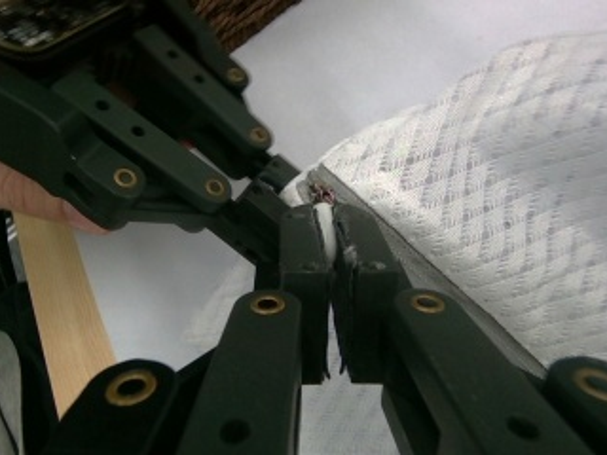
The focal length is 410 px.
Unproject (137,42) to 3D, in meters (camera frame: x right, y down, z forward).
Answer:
(-0.047, -0.052, 0.115)

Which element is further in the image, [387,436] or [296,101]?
[296,101]

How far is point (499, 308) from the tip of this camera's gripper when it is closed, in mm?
61

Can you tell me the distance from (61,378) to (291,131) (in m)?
0.168

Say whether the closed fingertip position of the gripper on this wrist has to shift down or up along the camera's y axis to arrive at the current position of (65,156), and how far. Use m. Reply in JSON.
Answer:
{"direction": "up", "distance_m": 0.022}

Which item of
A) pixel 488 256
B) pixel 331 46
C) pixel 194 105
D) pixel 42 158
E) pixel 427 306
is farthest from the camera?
pixel 331 46

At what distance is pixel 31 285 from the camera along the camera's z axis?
23.5 cm

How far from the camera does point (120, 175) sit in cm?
9.6

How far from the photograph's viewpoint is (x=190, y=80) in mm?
116

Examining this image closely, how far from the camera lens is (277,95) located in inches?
8.14

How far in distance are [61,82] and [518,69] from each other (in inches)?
6.47

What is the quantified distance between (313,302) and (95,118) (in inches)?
2.63

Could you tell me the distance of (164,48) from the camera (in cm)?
11.8

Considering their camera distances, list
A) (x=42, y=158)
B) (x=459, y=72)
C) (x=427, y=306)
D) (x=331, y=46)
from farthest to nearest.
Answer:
(x=331, y=46) → (x=459, y=72) → (x=42, y=158) → (x=427, y=306)

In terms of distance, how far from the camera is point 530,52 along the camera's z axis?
17.0 centimetres

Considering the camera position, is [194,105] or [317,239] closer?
[317,239]

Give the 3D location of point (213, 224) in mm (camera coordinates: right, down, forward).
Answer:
(-26, -1, 117)

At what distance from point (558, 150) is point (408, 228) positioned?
6.0 centimetres

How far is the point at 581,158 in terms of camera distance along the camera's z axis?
0.144 metres

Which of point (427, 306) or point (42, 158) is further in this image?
point (42, 158)

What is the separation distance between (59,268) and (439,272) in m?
0.206

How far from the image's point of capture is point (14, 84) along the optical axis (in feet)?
0.286

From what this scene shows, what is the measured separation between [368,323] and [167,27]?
0.108m

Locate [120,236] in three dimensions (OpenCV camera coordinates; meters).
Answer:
(-0.091, 0.004, 0.203)

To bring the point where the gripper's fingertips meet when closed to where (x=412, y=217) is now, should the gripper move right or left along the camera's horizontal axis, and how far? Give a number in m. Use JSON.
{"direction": "right", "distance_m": 0.033}

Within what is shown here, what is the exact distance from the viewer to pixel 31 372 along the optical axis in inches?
9.26

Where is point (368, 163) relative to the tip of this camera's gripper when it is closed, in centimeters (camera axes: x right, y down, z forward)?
(1.9, -3.2, 5.3)
